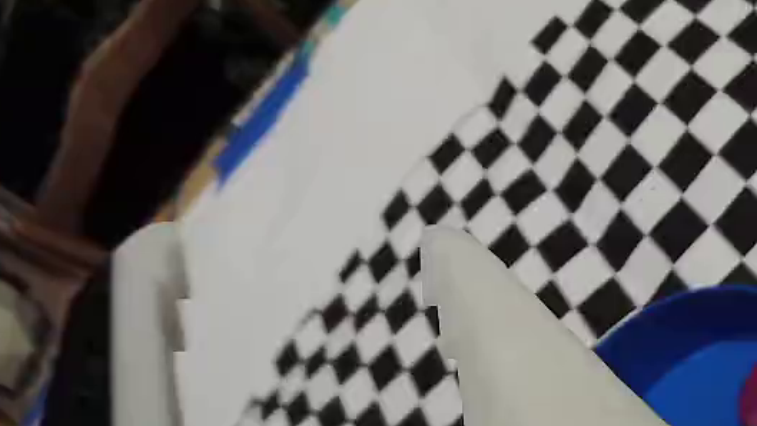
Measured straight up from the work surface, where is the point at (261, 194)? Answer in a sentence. It's 0.0 centimetres up.
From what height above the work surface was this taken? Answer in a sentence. It's 22.7 centimetres up.
